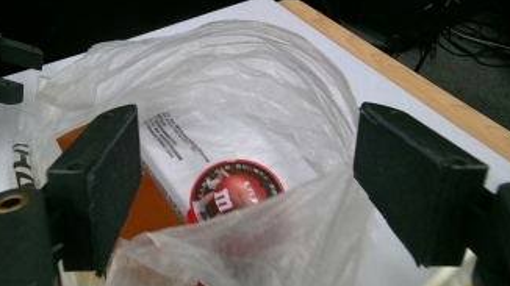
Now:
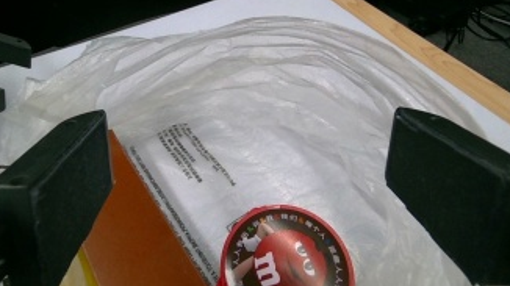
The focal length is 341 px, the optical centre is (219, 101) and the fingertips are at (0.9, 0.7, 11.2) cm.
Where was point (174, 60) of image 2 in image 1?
[157, 58]
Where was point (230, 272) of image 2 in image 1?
[196, 204]
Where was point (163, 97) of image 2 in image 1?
[149, 88]
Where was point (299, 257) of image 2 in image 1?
[247, 191]
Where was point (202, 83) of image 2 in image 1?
[179, 76]
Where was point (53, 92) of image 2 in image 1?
[63, 83]
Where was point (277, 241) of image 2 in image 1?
[231, 183]
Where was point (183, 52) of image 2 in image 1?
[165, 51]
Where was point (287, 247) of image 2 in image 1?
[238, 186]
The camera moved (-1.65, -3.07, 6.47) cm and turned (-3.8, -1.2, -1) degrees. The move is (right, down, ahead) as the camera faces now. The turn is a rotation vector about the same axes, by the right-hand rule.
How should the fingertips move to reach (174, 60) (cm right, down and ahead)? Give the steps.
In image 1: (157, 58)
Lens distortion: small
Without the rotation = (157, 58) rotated by (3.8, 1.2, 1) degrees = (165, 34)
Disparity in y = 34 − 60 = -26 px
Pixels from centre = 34 − 101 = -67 px
Depth = (focal length × move down − pixels from centre × move ahead) ÷ disparity = (341 × (-3.07) − (-67) × 6.47) ÷ (-26) = (-1046.87 − (-433.49)) ÷ (-26) = -613.38 ÷ (-26) = 23.6 cm
Right of the camera = (x − centre x) × depth ÷ focal length = (174 − 219) × 23.6 ÷ 341 = -3.1 cm
Down from the camera = (y − centre y) × depth ÷ focal length = (60 − 101) × 23.6 ÷ 341 = -2.8 cm
Offset = (right, down, depth) − fingertips = (-3.1, -2.8, 23.6) − (0.9, 0.7, 11.2) = (-4.0, -3.5, 12.4) cm
If I closed now, would that point be between the fingertips? no
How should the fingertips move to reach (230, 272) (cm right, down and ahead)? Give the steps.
In image 1: (196, 204)
Lens distortion: small
Without the rotation = (196, 204) rotated by (3.8, 1.2, 1) degrees = (202, 179)
Disparity in y = 179 − 272 = -93 px
Pixels from centre = 179 − 101 = 78 px
Depth = (focal length × move down − pixels from centre × move ahead) ÷ disparity = (341 × (-3.07) − 78 × 6.47) ÷ (-93) = (-1046.87 − 504.66) ÷ (-93) = -1551.53 ÷ (-93) = 16.7 cm
Right of the camera = (x − centre x) × depth ÷ focal length = (230 − 219) × 16.7 ÷ 341 = 0.5 cm
Down from the camera = (y − centre y) × depth ÷ focal length = (272 − 101) × 16.7 ÷ 341 = 8.4 cm
Offset = (right, down, depth) − fingertips = (0.5, 8.4, 16.7) − (0.9, 0.7, 11.2) = (-0.4, 7.7, 5.5) cm
If I closed now, would that point be between the fingertips? no
